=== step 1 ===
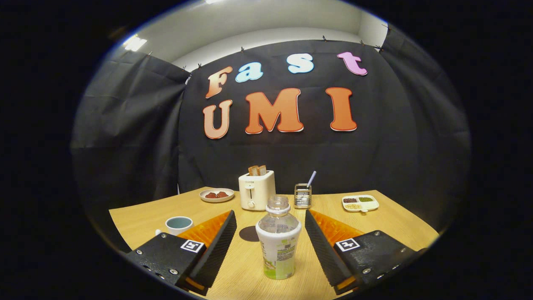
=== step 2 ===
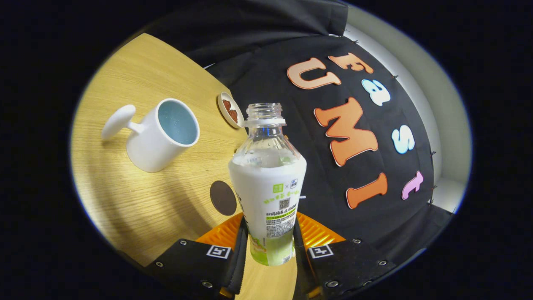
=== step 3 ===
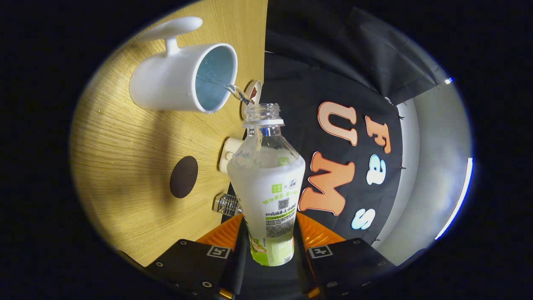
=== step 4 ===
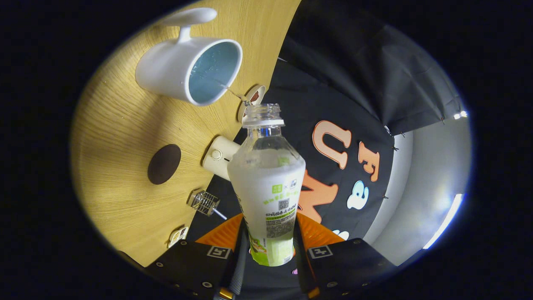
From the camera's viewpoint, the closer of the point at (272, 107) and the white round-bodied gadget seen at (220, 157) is the point at (272, 107).
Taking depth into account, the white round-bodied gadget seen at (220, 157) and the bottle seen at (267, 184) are 36.3 centimetres apart.
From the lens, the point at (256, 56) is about 35.9 centimetres away.
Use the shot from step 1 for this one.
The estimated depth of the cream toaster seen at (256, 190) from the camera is 53.5 centimetres.
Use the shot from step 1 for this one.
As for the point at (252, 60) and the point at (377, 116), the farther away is the point at (252, 60).
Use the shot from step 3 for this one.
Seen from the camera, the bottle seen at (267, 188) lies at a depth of 8.3 centimetres.
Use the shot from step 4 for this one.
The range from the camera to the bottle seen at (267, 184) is 8.2 centimetres.
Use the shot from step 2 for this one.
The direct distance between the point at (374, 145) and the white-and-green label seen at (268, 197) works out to 80.9 centimetres.
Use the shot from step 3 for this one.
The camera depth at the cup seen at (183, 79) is 7.2 centimetres.
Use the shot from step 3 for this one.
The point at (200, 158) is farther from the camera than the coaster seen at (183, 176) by 6.6 centimetres.
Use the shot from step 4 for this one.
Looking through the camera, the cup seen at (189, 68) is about 7.0 centimetres away.
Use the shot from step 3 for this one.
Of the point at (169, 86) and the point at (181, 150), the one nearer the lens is the point at (169, 86).
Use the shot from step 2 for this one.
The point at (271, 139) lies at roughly 9.5 centimetres from the camera.
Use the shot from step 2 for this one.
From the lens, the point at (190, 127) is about 17.4 centimetres away.
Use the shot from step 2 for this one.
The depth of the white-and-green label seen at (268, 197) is 8.5 centimetres.
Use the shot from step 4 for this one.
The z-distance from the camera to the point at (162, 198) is 25.5 centimetres.
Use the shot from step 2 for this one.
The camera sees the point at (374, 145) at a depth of 61.0 centimetres.
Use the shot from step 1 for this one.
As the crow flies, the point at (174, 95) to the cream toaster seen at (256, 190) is 144.3 centimetres.
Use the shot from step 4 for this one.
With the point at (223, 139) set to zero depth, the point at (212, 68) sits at -32.2 centimetres.
